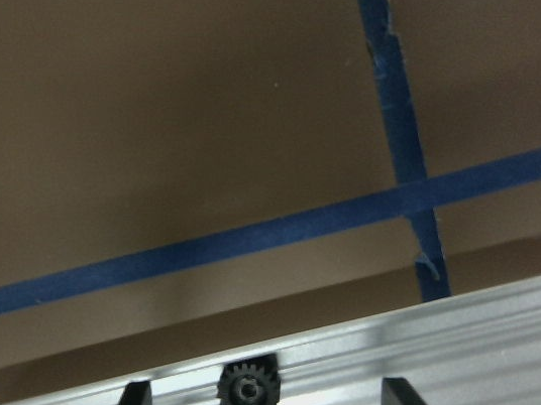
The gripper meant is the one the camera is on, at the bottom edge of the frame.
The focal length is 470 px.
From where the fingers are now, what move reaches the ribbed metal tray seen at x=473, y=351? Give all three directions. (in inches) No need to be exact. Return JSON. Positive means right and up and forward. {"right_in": 3, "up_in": 1, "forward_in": 0}
